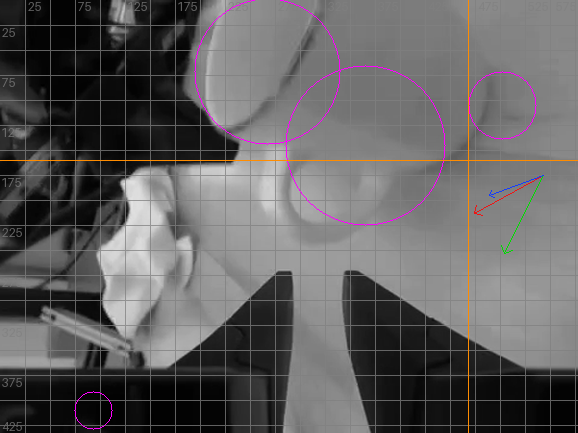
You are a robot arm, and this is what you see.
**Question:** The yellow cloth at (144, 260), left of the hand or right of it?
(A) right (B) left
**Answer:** B

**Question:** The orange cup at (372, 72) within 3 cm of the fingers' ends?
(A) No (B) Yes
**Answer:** A

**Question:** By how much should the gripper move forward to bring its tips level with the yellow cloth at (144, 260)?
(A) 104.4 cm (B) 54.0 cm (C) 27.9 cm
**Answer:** C

